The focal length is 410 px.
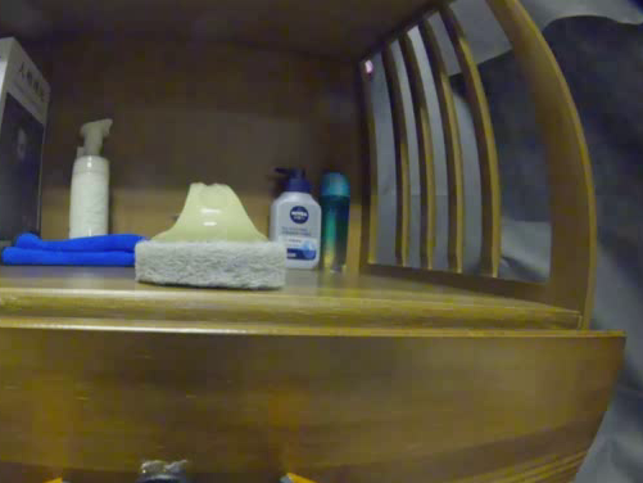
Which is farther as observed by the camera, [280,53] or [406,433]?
[280,53]

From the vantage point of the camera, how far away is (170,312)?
13.8 centimetres

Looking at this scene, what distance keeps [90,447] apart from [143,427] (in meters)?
0.022

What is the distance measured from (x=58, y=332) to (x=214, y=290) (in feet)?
0.222

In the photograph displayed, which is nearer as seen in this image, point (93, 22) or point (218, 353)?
point (218, 353)

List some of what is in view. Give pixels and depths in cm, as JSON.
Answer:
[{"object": "grey sponge", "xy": [211, 262], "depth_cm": 17.1}, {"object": "small white bottle", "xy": [297, 221], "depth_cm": 50.1}, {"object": "blue cloth", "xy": [71, 249], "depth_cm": 30.6}, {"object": "white pump bottle", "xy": [91, 184], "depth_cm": 40.5}]

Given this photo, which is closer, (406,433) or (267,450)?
(267,450)

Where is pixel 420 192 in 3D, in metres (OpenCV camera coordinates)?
(0.111, -0.065, 0.444)

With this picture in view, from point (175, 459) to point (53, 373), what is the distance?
0.058 metres

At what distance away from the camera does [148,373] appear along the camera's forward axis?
12.1 cm

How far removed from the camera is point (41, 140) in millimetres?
412

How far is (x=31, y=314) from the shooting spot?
0.118m

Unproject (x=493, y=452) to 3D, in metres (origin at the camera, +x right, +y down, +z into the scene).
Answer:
(0.106, 0.118, 0.185)

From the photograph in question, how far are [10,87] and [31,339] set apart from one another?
0.341 metres

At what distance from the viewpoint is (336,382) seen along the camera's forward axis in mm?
147

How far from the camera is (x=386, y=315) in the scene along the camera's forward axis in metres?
0.167

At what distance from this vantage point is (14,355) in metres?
0.103

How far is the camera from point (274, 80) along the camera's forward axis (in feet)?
1.784
